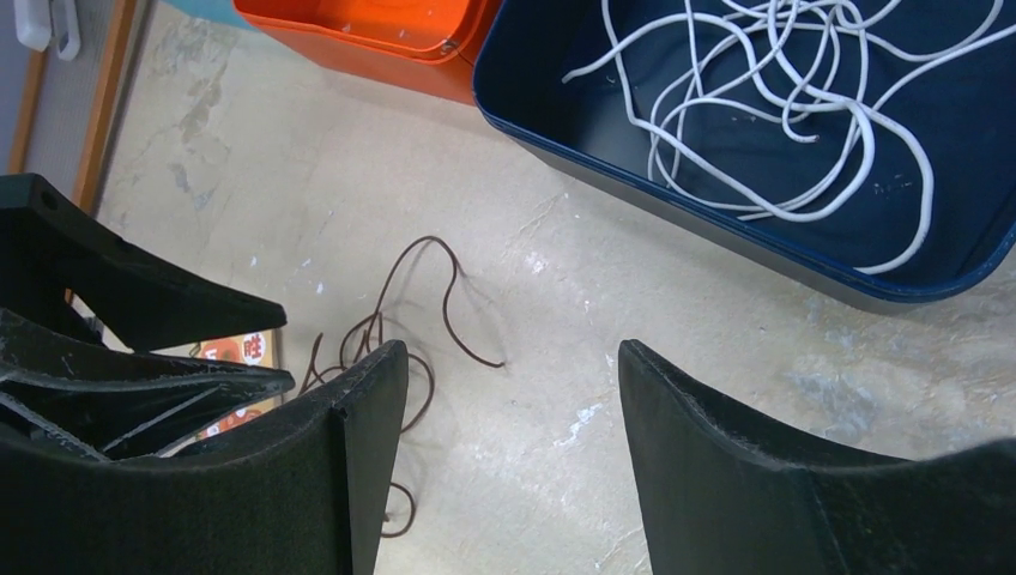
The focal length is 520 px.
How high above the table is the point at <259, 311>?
56 millimetres
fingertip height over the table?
95 millimetres
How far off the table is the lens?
227 millimetres
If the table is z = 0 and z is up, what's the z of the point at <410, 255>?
0 millimetres
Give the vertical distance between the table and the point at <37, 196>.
146 millimetres
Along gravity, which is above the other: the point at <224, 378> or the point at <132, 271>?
the point at <132, 271>
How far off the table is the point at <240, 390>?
74 millimetres
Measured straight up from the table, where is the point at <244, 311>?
62 millimetres
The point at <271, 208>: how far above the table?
0 millimetres
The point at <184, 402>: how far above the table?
92 millimetres
